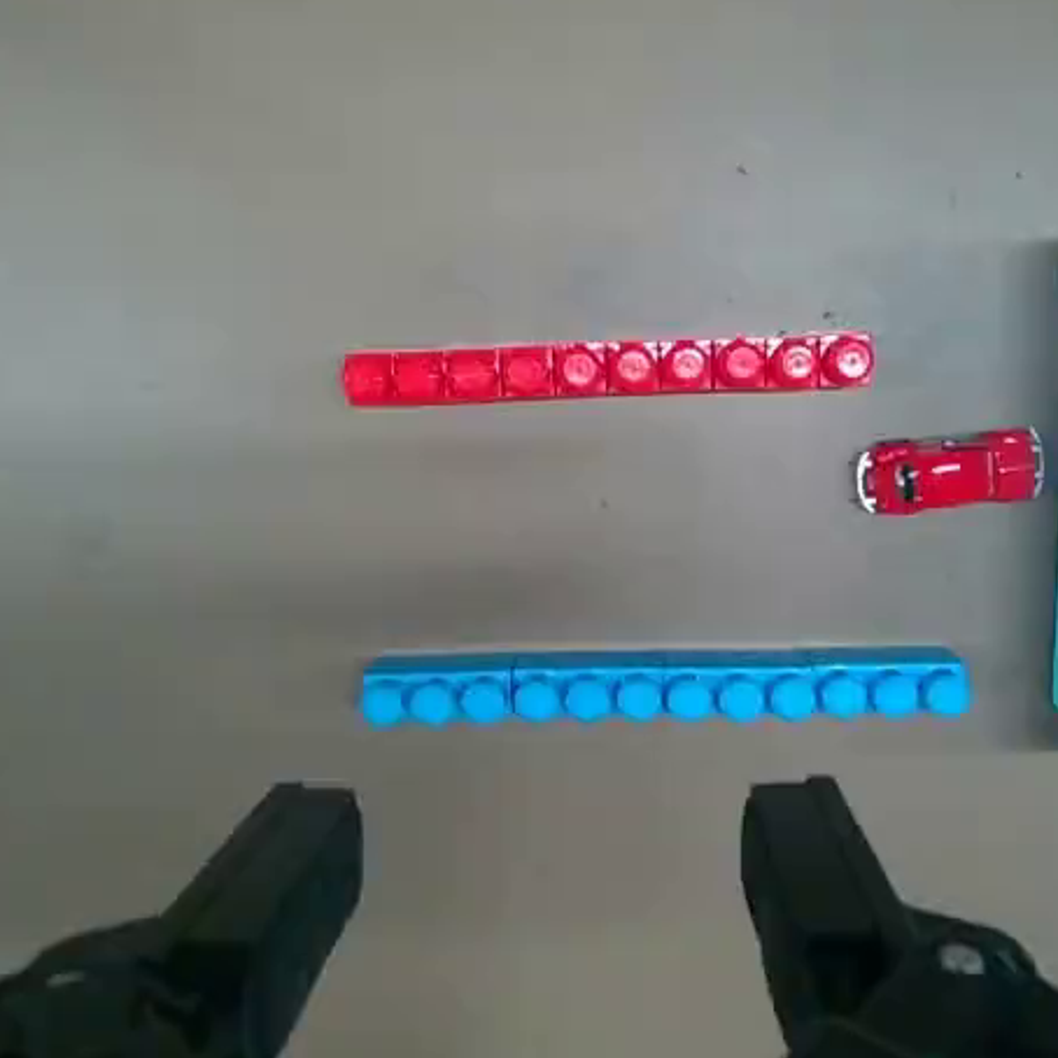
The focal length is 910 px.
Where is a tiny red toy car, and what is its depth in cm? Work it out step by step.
Location: (903, 478)
Opposite edges: (855, 482), (1043, 463)
Span in the image = √((1043 - 855)² + (482 - 463)²) = 189 px
Real span ≈ 11.1 cm
Depth = focal length · real span / span in the image = 910 · 11.1 / 189 = 53.4 cm
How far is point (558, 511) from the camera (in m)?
0.58
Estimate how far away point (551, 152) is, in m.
0.54
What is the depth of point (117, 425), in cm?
57.9
